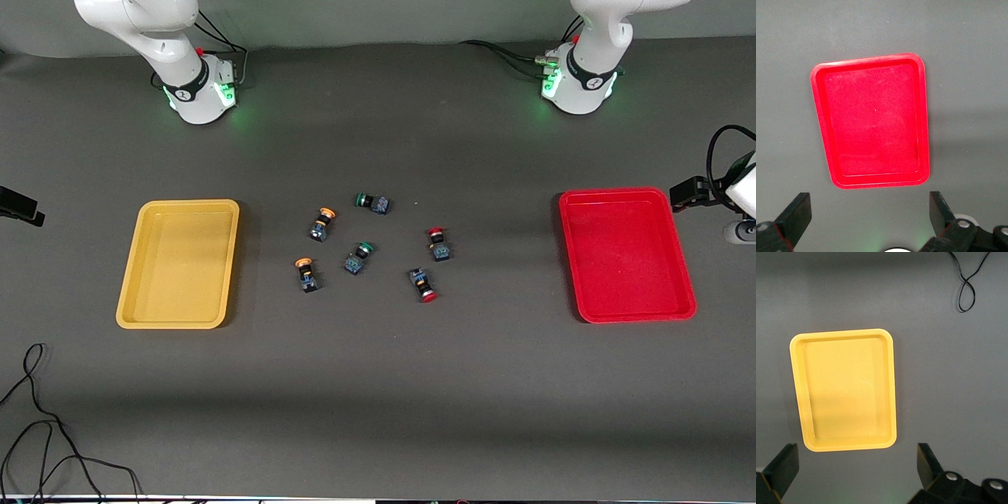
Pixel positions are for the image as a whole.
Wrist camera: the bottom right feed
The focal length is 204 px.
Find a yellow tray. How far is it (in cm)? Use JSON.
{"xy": [845, 390], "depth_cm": 57.3}
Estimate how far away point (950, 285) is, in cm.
51.1
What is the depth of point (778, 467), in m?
0.12
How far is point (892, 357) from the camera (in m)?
0.52
